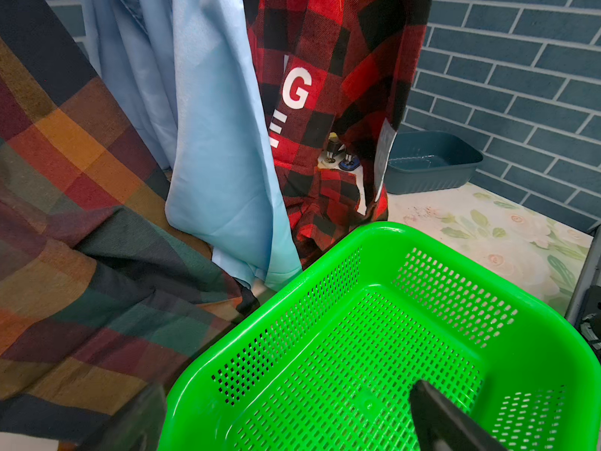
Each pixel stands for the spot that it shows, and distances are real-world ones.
<question>Next, the distance between the spot at pixel column 552, row 53 and the spot at pixel column 565, row 223. Round it. Reply in plain English.</question>
<answer>Roughly 13 in.</answer>
<question>depth from camera for the spot at pixel column 552, row 53
Round it. Reply in plain English.</question>
<answer>Somewhere near 21 in.</answer>
<question>Is the spot at pixel column 490, row 421 at a shallower depth than the spot at pixel column 487, row 215?</question>
<answer>Yes.</answer>
<question>Using depth, how far is the spot at pixel column 487, row 215 from the spot at pixel column 536, row 62? Round it. Reply in plain English.</question>
<answer>That's roughly 11 in.</answer>
